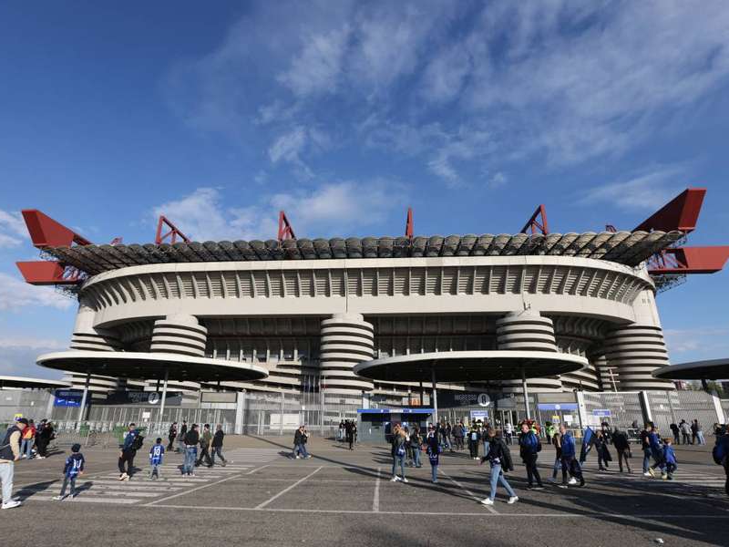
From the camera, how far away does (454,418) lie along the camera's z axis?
30.4 metres

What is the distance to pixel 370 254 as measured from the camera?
4651cm

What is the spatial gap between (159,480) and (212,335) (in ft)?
138

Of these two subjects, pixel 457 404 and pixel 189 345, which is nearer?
pixel 457 404

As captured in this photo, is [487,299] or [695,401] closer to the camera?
[695,401]

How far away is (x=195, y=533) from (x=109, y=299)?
172 ft

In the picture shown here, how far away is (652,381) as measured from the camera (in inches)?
1866

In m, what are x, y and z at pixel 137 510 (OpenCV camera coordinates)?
(-4.59, 4.77, 8.37)

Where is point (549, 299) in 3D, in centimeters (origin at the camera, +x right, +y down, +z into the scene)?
(1977, 282, 4518)

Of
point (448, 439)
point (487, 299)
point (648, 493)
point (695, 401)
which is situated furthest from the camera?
point (487, 299)

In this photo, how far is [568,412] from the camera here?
97.1 ft

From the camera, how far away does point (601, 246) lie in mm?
45289

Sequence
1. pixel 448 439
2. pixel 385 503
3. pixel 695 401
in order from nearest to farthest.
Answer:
pixel 385 503
pixel 448 439
pixel 695 401

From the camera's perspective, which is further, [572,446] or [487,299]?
[487,299]

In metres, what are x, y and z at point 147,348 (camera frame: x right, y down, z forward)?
(-28.33, 9.83, 54.15)

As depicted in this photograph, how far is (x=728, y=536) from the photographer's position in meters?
6.91

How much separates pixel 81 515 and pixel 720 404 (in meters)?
38.3

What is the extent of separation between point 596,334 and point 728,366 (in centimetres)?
1876

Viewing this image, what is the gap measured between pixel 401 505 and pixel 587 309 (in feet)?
142

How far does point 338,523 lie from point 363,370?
26.0m

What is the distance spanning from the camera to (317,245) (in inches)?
1796

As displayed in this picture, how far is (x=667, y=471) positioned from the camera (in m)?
13.8

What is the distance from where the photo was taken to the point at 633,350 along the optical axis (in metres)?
48.5
